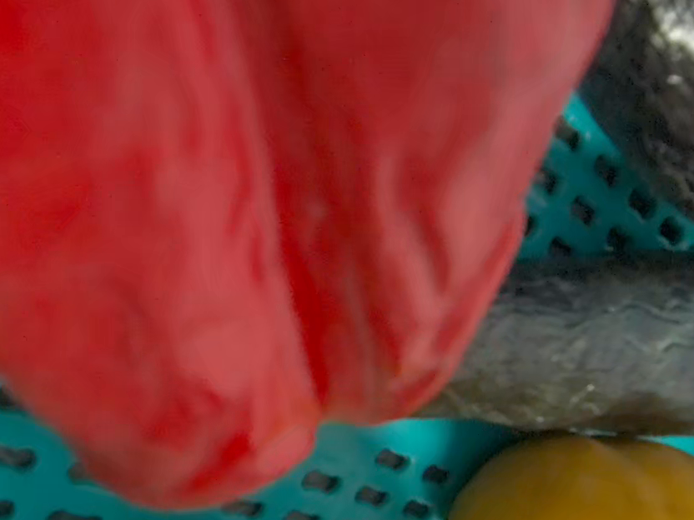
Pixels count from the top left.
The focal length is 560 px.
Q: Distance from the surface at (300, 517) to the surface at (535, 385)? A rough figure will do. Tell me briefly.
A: It comes to 5 cm.
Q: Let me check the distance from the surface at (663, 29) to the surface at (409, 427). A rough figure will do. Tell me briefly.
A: Close to 8 cm.
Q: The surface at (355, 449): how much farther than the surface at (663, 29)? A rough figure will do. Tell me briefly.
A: It's 3 cm deeper.
